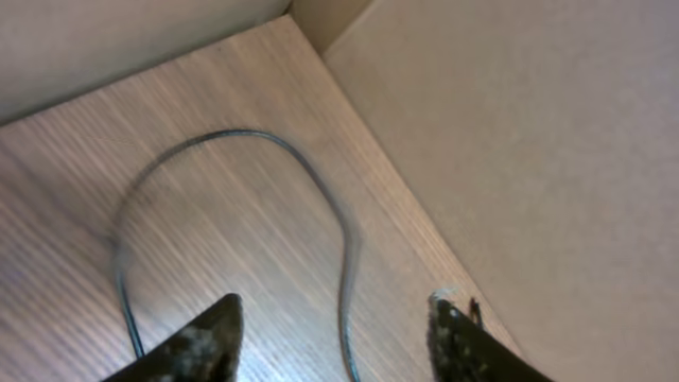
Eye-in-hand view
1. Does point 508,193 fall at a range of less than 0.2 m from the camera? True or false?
False
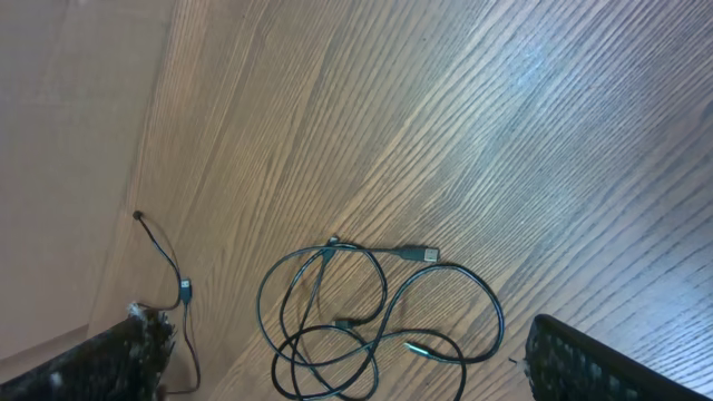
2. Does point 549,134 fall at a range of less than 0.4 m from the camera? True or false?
True
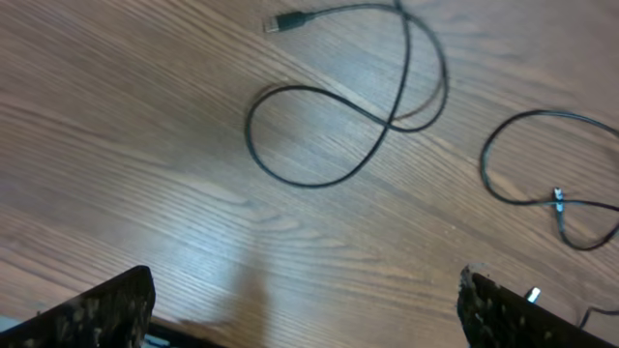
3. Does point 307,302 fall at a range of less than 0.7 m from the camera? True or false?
True
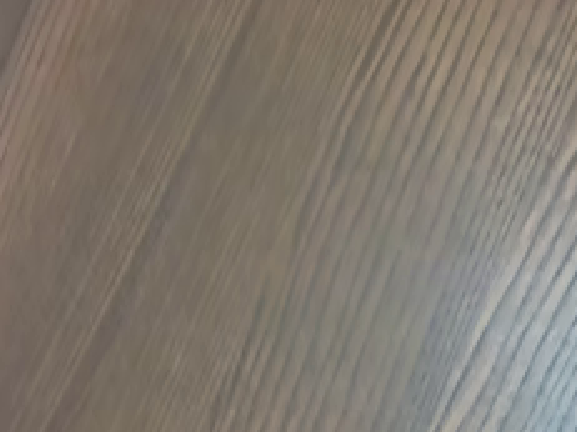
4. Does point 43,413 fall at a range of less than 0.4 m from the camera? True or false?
False
